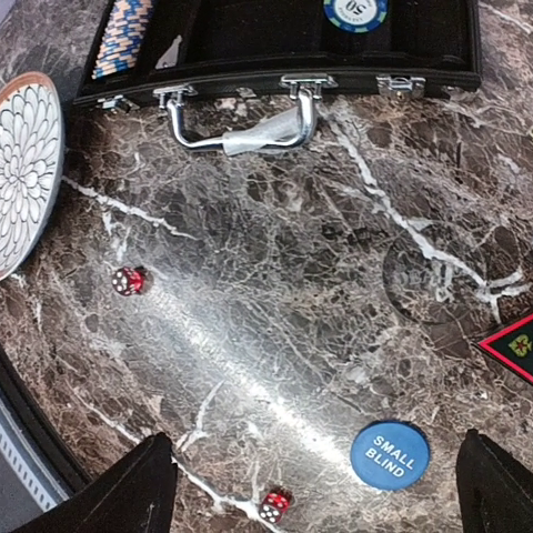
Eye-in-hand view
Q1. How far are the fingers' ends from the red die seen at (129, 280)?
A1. around 206 mm

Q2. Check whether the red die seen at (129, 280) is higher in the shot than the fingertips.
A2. yes

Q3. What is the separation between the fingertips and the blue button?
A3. around 139 mm

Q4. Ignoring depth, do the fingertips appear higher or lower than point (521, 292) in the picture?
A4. lower

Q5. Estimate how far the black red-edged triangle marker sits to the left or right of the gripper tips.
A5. 119 mm to the right

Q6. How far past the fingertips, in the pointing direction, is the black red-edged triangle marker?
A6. around 89 mm

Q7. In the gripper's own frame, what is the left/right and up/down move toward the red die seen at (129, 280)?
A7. 132 mm to the left, then 27 mm down

